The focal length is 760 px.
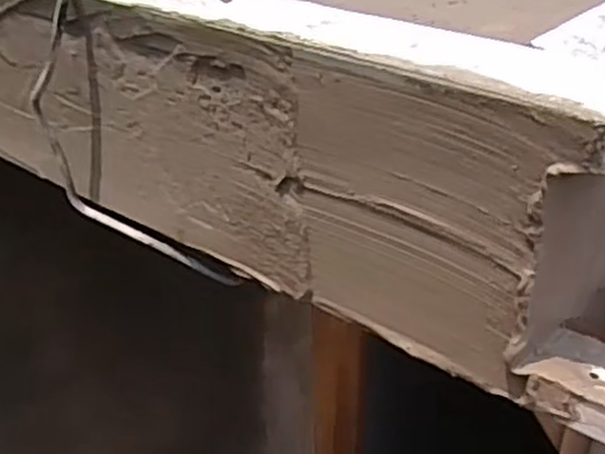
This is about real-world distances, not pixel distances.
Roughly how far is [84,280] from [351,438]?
0.59 m

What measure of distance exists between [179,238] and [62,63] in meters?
0.11

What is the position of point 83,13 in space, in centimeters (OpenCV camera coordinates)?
(-10.7, -10.4, 39.1)

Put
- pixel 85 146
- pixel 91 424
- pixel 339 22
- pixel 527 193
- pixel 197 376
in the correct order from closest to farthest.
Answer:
pixel 527 193
pixel 339 22
pixel 85 146
pixel 91 424
pixel 197 376

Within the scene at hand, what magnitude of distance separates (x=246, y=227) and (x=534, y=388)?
0.511 feet

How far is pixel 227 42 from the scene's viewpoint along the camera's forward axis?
0.32m

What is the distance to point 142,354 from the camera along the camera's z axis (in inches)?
50.90

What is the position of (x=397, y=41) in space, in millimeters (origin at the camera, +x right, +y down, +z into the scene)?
(35, -67, 287)

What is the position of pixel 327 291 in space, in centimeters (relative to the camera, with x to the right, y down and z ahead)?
(1.2, 3.0, 35.3)

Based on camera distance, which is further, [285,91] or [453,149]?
[285,91]

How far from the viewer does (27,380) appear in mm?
1120

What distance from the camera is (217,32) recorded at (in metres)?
0.33

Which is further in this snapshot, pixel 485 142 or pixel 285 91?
pixel 285 91

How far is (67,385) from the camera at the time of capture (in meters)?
1.19

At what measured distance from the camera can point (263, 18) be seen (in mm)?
324

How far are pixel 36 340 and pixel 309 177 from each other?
89.6 cm

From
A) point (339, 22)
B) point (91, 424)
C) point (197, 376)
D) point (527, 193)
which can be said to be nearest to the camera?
point (527, 193)

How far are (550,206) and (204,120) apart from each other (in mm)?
171

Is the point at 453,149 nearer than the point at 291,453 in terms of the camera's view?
Yes

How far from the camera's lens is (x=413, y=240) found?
0.30 meters

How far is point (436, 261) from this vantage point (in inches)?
11.82

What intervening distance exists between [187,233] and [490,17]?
18.7cm

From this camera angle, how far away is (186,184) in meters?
0.40
